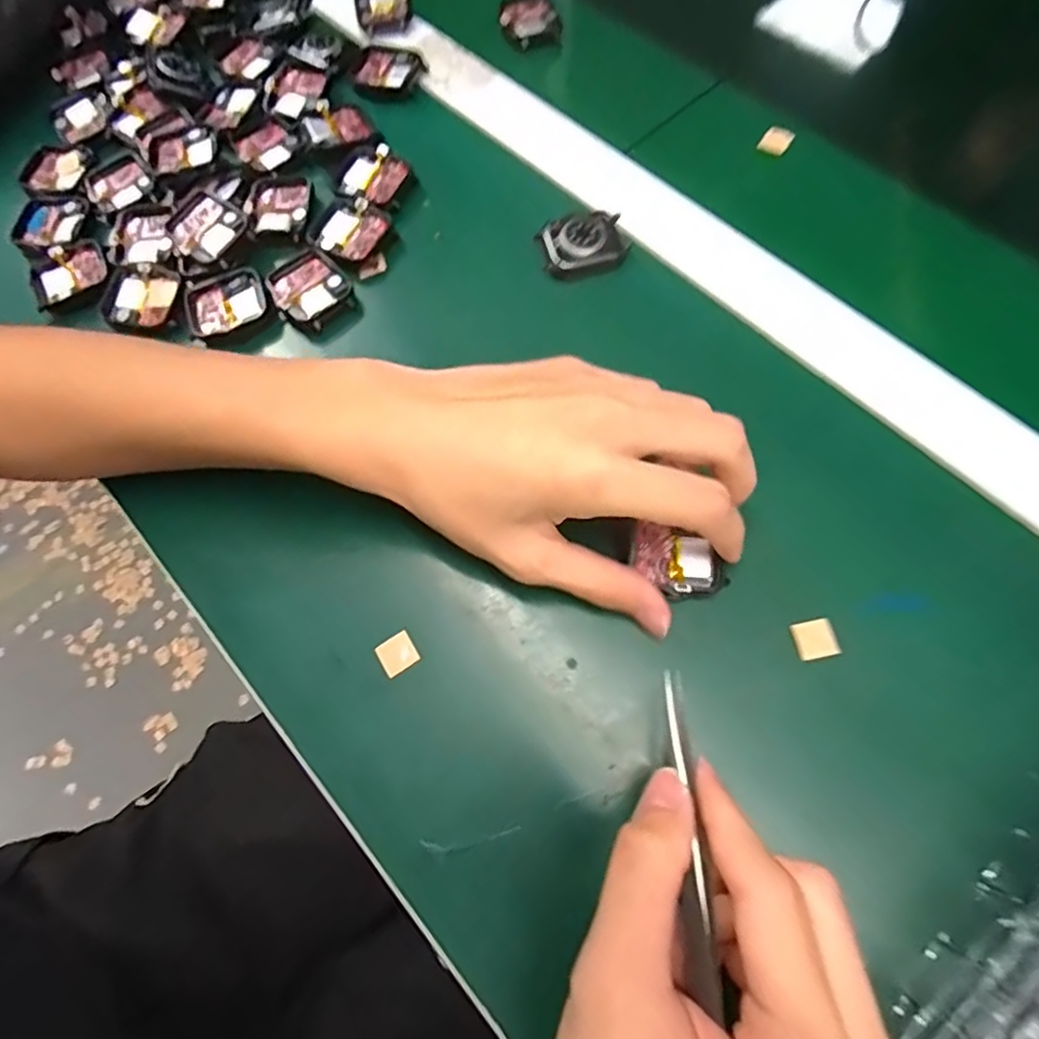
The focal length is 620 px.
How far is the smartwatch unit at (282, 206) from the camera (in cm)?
36.6
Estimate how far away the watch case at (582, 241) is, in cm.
33.5
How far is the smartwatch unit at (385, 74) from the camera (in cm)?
40.4
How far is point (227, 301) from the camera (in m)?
0.33
